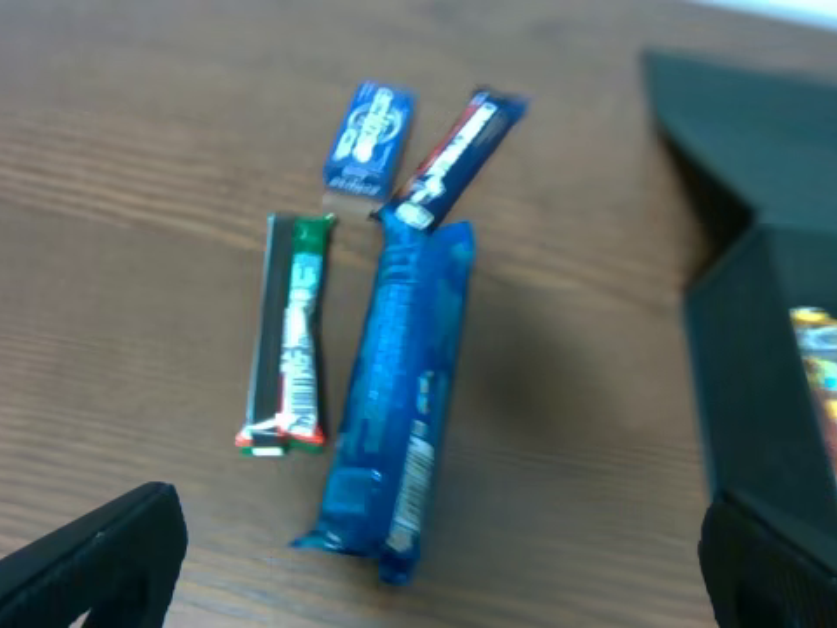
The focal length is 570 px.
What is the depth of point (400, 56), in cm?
41.7
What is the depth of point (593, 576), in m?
0.26
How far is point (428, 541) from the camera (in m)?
0.26
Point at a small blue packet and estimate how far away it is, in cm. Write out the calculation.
Location: (361, 163)
Edges: (338, 131), (402, 149)
Span in the image = sqrt((402 - 338)**2 + (149 - 131)**2) = 66 px
Physical span ~ 4.0 cm
Distance from the camera = focal length * physical span / span in the image = 570 * 4.0 / 66 = 34.5 cm
